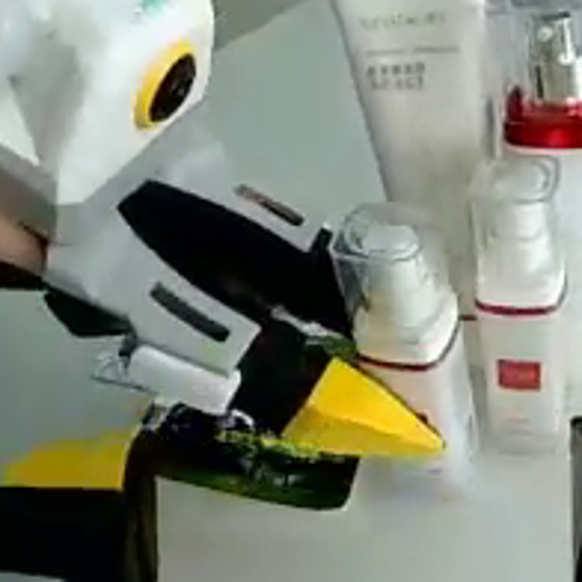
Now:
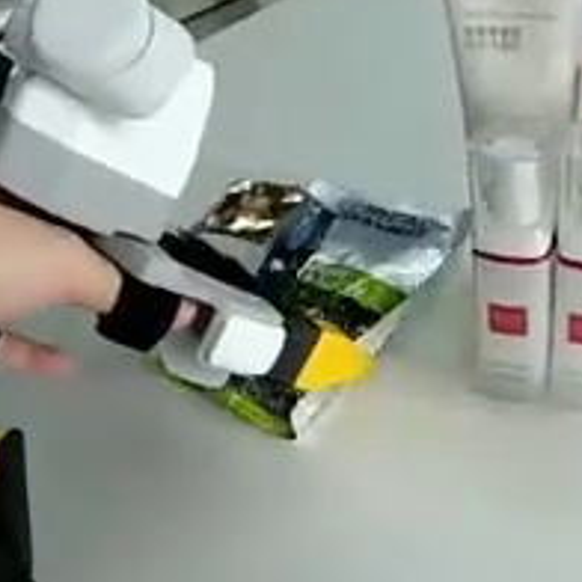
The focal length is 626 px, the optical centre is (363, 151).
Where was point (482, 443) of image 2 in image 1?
[423, 496]
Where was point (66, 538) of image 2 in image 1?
out of view
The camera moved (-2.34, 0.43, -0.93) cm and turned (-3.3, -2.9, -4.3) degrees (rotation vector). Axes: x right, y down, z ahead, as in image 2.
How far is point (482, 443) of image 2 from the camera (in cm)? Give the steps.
Same point in image 1: (423, 496)
Lens distortion: too large to triangulate
Depth ≈ 23.0 cm
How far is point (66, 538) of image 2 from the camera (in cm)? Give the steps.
Same point in image 1: out of view, so can't triangulate
Depth ≈ 20.5 cm
